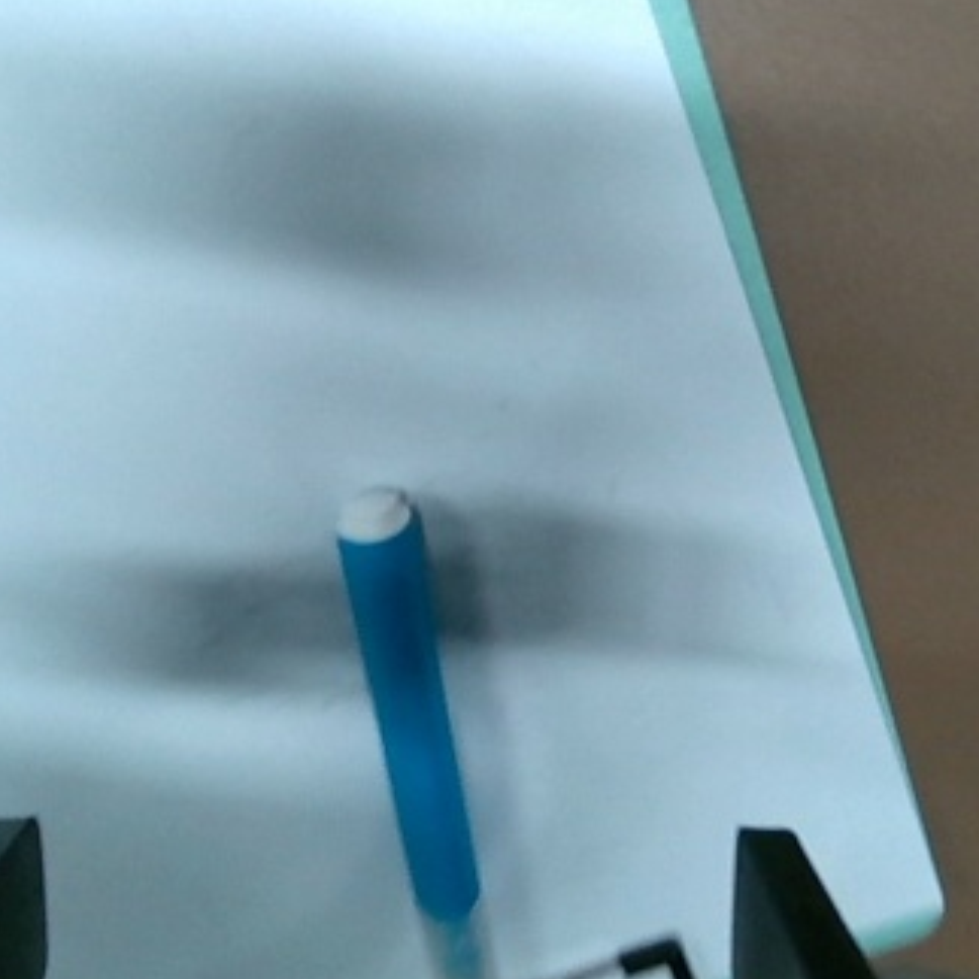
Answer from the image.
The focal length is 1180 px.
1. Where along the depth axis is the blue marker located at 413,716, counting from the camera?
around 246 millimetres
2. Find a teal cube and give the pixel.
I don't see any teal cube in this image.
